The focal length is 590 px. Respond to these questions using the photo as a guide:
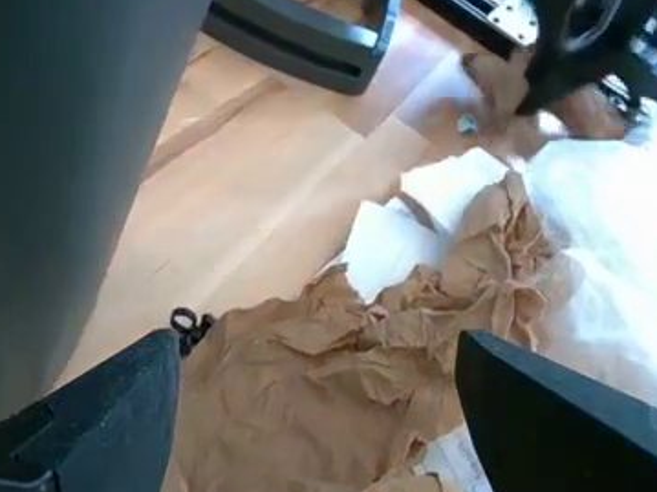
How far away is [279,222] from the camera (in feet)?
1.146

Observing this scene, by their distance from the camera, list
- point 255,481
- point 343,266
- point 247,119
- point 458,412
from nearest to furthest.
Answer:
point 458,412, point 255,481, point 343,266, point 247,119

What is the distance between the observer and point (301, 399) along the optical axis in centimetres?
27.2

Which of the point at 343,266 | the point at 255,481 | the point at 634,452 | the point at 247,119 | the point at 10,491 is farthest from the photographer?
the point at 247,119

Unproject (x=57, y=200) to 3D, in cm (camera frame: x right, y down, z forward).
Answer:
(-5.7, -1.0, 11.8)

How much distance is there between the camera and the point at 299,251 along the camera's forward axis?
34.1cm

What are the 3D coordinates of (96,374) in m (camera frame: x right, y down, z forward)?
(-0.033, 0.018, 0.080)

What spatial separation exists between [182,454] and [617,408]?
0.636 feet

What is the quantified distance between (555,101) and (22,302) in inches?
18.87

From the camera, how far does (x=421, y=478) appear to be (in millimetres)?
225

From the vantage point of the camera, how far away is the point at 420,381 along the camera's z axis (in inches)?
10.19

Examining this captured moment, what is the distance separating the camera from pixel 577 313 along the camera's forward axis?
0.262 metres

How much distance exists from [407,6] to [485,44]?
8.7cm

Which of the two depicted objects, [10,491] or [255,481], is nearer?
[10,491]

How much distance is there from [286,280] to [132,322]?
9.2cm

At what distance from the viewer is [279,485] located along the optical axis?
244mm

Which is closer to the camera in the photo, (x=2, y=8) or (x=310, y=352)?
(x=2, y=8)

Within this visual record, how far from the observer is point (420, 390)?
0.255 meters

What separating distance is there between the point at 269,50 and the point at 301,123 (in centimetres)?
6.4

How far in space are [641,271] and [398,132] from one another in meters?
0.234

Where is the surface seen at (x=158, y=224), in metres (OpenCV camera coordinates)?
(-0.090, -0.012, 0.304)

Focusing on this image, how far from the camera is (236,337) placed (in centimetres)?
27.8

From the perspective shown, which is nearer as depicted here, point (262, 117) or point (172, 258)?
point (172, 258)
